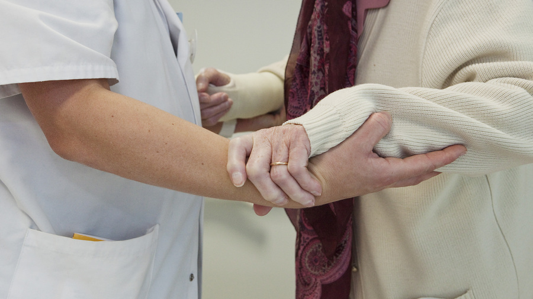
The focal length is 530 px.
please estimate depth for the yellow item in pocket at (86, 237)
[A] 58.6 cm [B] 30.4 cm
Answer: A
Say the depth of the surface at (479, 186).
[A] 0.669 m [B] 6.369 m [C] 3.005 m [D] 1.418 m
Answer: A
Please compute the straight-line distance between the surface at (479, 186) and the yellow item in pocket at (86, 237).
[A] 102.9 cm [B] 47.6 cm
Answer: B
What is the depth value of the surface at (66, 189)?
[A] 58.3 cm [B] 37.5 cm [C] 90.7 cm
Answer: A
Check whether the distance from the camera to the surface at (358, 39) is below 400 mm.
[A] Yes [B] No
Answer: B
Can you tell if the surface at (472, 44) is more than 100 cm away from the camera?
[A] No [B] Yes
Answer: A
